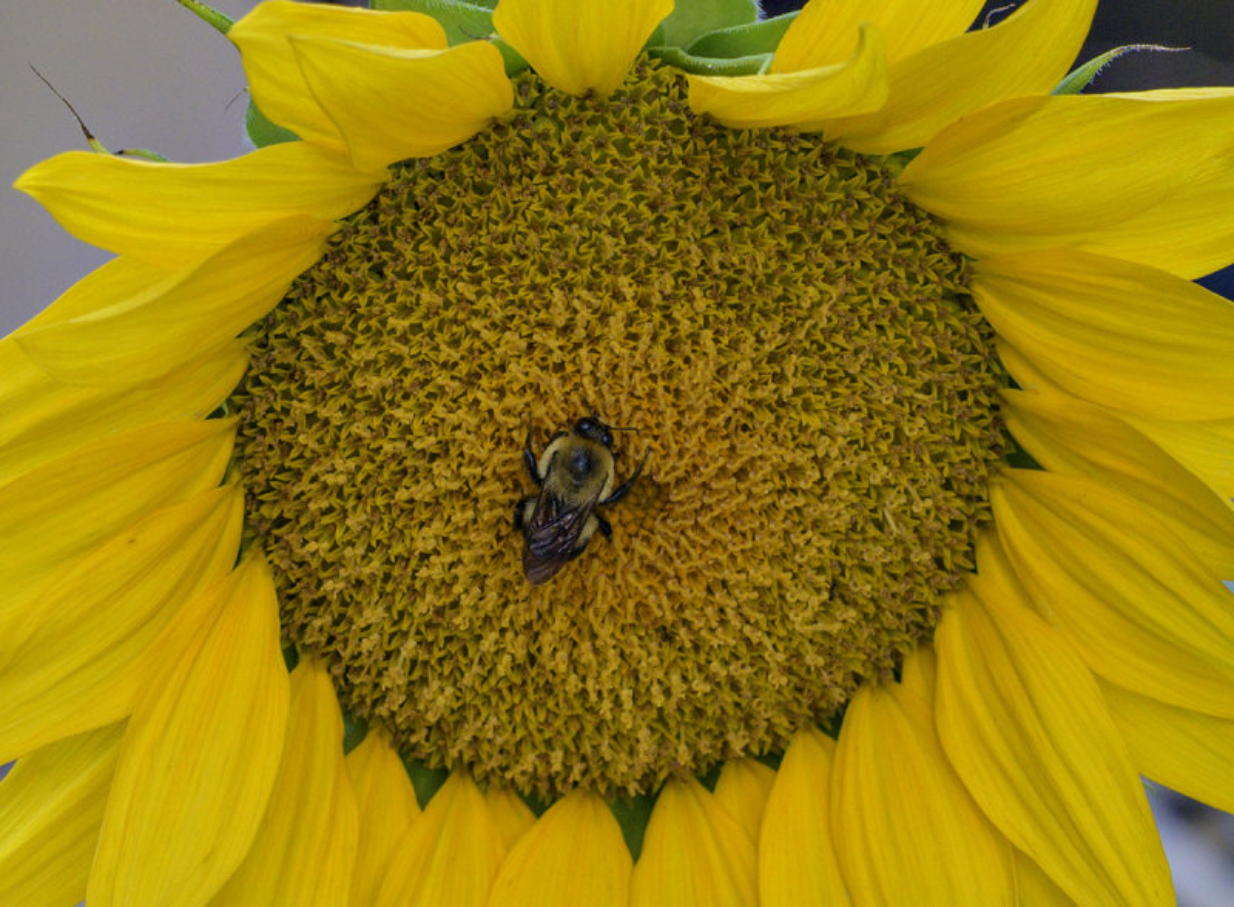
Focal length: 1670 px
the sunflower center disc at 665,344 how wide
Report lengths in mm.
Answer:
94 mm, roughly.
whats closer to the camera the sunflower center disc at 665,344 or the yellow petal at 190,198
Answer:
The yellow petal is closer.
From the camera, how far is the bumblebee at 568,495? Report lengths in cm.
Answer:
Roughly 20.7 cm from the viewpoint.
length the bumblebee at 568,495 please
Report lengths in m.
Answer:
That's around 0.022 m.
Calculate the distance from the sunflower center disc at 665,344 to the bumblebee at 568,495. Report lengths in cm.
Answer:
The distance is about 2.2 cm.
